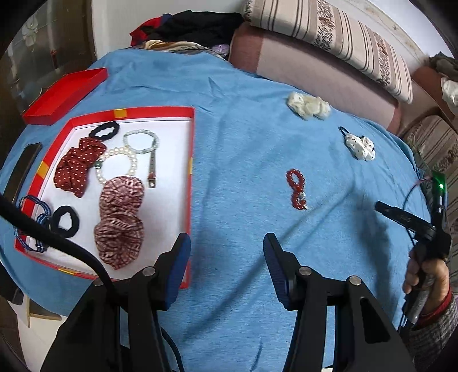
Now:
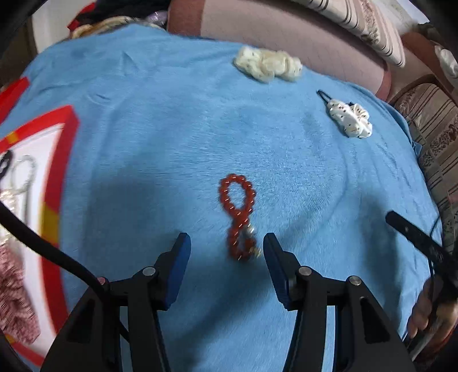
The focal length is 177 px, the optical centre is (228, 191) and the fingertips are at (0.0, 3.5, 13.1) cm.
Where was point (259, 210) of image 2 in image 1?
[306, 189]
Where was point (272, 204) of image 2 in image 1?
[312, 188]
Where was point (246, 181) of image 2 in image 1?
[299, 173]
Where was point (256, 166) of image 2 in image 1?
[303, 168]
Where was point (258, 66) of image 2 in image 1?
[303, 108]
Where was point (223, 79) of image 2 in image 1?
[283, 115]
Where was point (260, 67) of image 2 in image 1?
[304, 108]
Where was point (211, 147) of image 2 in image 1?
[282, 153]
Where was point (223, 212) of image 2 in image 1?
[289, 186]
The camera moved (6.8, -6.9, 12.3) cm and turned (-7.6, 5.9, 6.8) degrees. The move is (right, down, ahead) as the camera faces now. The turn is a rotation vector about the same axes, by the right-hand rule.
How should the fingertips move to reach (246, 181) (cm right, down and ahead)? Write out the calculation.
Match in image 1: (299, 173)
Lens distortion: too large to triangulate
Estimated depth: about 15.4 cm
Right of the camera = (x - centre x) * depth / focal length = (246 - 228) * 15.4 / 177 = 1.6 cm
Down from the camera = (y - centre y) * depth / focal length = (181 - 191) * 15.4 / 177 = -0.9 cm
From the fingertips = (right, down, depth) - fingertips = (1.6, -0.9, 15.4) - (0.0, 3.5, 13.1) = (1.6, -4.4, 2.3) cm
Between the fingers? no
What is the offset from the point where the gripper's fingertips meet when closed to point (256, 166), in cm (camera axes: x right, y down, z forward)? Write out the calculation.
Match in image 1: (303, 168)
Lens distortion: too large to triangulate
Estimated depth: about 16.3 cm
Right of the camera = (x - centre x) * depth / focal length = (256 - 228) * 16.3 / 177 = 2.6 cm
Down from the camera = (y - centre y) * depth / focal length = (166 - 191) * 16.3 / 177 = -2.3 cm
From the fingertips = (right, down, depth) - fingertips = (2.6, -2.3, 16.3) - (0.0, 3.5, 13.1) = (2.6, -5.8, 3.2) cm
Between the fingers? no
